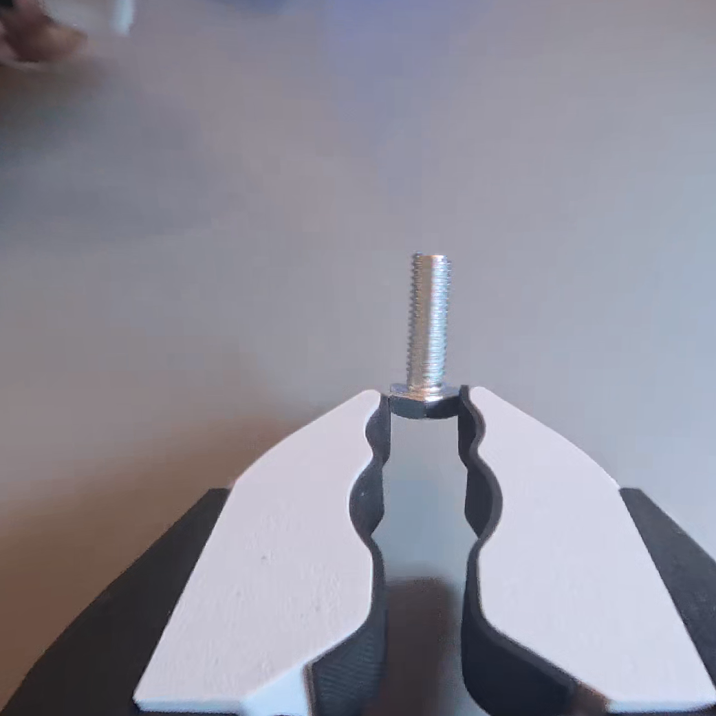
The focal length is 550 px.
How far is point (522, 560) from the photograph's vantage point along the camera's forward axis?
7.5cm

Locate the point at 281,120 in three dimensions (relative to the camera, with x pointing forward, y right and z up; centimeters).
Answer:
(24.7, -2.9, 9.4)

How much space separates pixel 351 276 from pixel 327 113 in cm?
8.2

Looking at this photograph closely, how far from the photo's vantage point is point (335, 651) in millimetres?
65

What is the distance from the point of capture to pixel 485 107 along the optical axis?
23.7 centimetres

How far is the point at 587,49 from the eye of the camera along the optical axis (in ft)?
0.81

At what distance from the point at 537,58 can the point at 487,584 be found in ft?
0.80

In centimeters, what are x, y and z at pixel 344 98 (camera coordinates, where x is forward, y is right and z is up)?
(24.9, -0.3, 10.5)

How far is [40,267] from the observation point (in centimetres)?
22.3

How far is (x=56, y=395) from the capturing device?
195 millimetres

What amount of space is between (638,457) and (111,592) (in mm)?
142

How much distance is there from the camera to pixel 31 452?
185 millimetres

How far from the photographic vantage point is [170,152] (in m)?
0.24

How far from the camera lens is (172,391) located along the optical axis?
7.46 inches

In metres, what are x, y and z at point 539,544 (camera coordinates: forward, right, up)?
(0.078, 0.028, -0.028)
